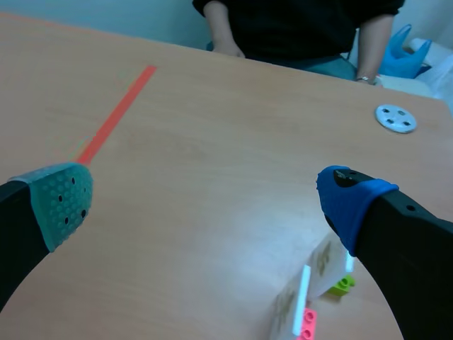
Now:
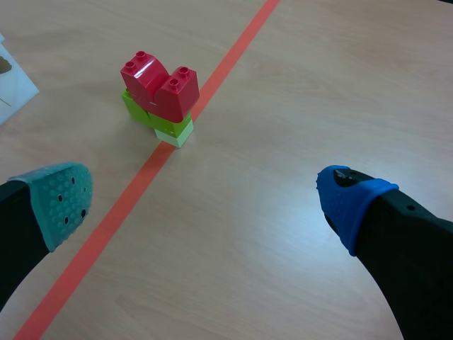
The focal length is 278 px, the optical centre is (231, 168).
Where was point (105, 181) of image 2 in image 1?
out of view
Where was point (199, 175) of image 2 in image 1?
[66, 255]
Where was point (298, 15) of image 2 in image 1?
[167, 87]
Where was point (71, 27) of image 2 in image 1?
out of view
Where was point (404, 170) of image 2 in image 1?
[260, 215]
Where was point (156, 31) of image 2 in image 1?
[27, 114]
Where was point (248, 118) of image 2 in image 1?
[118, 189]
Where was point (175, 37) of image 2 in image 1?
[47, 118]
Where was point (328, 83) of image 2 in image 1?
[194, 145]
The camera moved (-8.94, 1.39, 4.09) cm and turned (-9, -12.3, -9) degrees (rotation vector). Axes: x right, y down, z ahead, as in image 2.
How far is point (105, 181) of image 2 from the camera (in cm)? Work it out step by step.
In image 1: out of view, so can't triangulate
Depth ~ 31.0 cm
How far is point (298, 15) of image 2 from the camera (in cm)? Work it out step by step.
In image 1: (167, 87)
Lens distortion: small
Without the rotation = (167, 87) rotated by (9, 12.3, 9) degrees = (243, 34)
Disparity in x = 243 - 298 = -55 px
Pixels from centre = 243 - 231 = 12 px
Depth = (focal length * move right - pixels from centre * move ahead) / disparity = (278 * (-8.94) - 12 * 4.09) / (-55) = (-2485.32 - 49.08) / (-55) = -2534.4 / (-55) = 46.1 cm
